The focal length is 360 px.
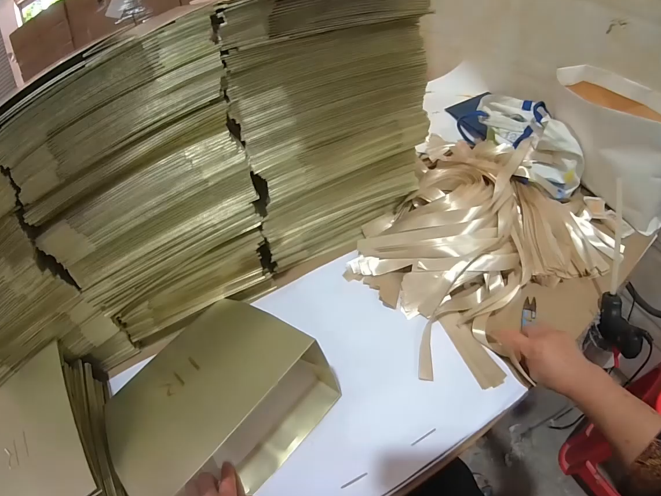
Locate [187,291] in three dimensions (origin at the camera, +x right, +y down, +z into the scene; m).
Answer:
(-0.251, 0.071, 0.585)

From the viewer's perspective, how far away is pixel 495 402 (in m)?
0.421

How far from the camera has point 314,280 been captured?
2.137ft

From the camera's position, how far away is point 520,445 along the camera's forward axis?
90.2 cm

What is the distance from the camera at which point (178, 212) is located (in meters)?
0.441

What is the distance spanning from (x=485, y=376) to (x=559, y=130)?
559 millimetres

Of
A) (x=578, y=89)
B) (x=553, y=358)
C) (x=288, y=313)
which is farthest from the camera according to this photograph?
(x=578, y=89)

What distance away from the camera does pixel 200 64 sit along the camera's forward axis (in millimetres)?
352

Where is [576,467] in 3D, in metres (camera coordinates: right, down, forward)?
(0.765, 0.693, 0.760)

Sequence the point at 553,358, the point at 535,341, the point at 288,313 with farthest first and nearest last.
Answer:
the point at 288,313 > the point at 535,341 > the point at 553,358

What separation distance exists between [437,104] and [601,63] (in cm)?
59.4

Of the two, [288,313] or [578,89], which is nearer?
[288,313]

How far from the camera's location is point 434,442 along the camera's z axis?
0.402 metres

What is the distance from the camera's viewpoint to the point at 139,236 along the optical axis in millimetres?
433

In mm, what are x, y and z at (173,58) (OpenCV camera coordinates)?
(-183, -216, 334)

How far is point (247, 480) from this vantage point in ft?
1.313

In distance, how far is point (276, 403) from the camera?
0.464 meters

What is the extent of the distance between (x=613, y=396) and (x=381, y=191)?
0.518 meters

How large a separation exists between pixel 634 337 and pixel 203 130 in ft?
2.118

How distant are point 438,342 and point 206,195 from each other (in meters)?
0.396

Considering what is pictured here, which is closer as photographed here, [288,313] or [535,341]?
[535,341]

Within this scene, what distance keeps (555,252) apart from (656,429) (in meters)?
0.397
